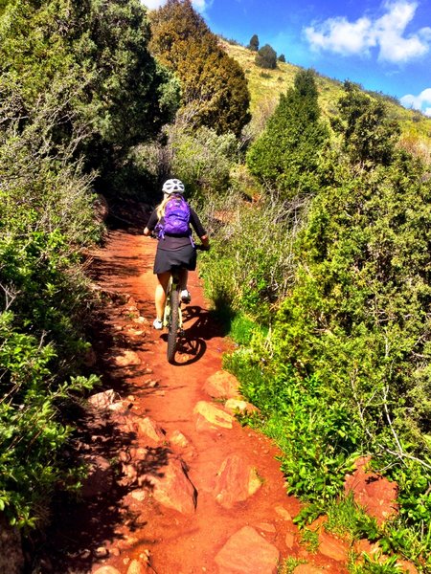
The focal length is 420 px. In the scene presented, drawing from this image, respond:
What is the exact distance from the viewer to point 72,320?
442 cm

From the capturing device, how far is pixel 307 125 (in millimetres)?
16688

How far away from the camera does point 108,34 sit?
10297 millimetres

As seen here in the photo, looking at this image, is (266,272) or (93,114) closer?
(266,272)

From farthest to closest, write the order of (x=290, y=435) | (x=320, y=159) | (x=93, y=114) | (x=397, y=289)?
(x=93, y=114), (x=320, y=159), (x=397, y=289), (x=290, y=435)

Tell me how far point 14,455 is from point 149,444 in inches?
58.7

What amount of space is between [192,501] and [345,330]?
2262mm

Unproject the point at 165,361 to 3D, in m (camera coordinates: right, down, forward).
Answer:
(-0.62, 0.91, 5.12)

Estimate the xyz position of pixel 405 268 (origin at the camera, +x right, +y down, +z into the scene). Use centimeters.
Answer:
(187, -18, 412)

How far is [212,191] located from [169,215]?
1029 centimetres

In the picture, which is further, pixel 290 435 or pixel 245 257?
pixel 245 257

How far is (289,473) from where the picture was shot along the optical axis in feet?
10.9

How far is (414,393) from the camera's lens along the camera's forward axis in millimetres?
3371

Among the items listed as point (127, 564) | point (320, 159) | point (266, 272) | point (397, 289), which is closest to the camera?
point (127, 564)

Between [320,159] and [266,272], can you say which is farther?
[266,272]

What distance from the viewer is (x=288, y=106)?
18.8m

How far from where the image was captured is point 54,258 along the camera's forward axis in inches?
143

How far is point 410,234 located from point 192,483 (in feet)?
10.1

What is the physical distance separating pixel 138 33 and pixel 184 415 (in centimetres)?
1029

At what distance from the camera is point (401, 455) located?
2.95 meters

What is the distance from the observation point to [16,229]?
3592 mm

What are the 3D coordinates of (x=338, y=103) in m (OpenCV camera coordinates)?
(6.47, -9.65, 21.98)

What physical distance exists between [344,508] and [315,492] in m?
0.24
